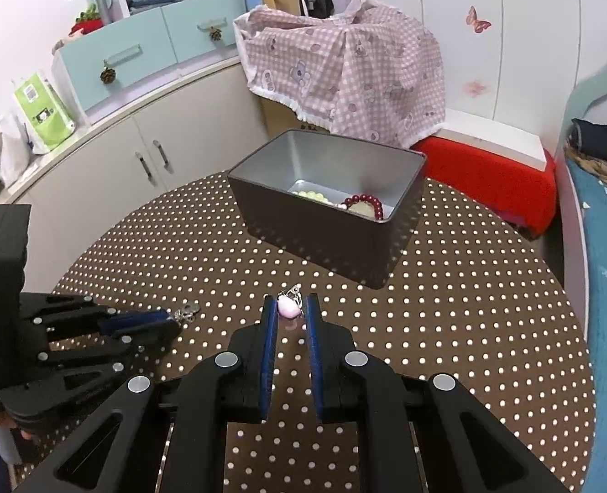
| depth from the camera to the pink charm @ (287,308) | 12 cm. |
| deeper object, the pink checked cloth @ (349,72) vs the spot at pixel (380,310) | The pink checked cloth @ (349,72). |
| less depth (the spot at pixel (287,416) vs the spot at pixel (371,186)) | The spot at pixel (287,416). |
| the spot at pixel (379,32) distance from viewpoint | 69 cm. |
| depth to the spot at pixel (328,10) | 105 cm. |
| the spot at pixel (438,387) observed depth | 6 cm. |
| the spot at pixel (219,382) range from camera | 7 cm. |
